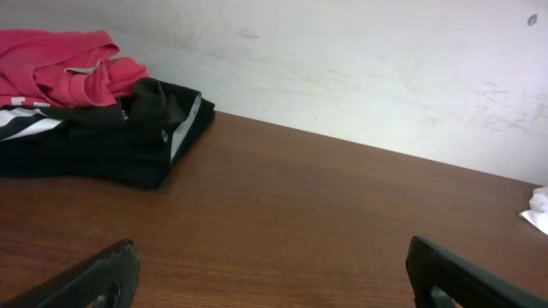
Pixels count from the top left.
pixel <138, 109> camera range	13.4 in
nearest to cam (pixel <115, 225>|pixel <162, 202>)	Pixel <115, 225>
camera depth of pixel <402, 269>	13.5 in
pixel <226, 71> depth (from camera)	22.9 in
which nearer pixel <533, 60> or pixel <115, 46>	Pixel <115, 46>
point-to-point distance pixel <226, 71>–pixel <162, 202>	13.3 in
